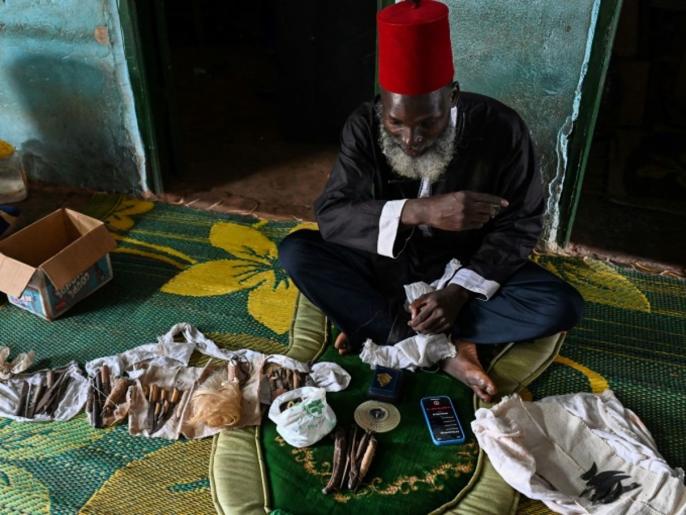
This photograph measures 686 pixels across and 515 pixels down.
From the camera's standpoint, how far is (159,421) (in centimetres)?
212

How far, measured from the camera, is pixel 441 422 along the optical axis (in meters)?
2.09

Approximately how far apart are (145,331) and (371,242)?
956 millimetres

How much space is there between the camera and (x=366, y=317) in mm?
2336

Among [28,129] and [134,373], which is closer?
[134,373]

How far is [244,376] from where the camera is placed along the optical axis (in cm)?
227

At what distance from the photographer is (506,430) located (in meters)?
1.98

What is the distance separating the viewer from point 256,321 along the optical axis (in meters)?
2.59

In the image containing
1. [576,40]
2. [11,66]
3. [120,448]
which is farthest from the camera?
[11,66]

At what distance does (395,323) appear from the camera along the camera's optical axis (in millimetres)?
2322

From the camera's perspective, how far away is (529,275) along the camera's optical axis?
2312 mm

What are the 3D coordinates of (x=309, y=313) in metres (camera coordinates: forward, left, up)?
(2.59, 0.13, -0.21)

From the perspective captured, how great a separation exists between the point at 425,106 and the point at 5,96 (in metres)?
2.35

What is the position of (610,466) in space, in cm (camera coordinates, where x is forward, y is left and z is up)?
(194, -76, -60)

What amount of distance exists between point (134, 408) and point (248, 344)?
0.48 meters

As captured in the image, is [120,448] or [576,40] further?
[576,40]

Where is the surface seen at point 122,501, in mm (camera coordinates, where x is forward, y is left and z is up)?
(1892, 616, -680)

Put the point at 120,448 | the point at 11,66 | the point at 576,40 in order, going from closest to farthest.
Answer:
the point at 120,448 → the point at 576,40 → the point at 11,66

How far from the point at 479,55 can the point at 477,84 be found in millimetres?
117

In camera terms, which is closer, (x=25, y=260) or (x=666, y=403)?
(x=666, y=403)

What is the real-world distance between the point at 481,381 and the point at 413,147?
0.77 meters

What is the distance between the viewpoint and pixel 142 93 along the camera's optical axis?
3154 mm

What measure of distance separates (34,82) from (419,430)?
251cm
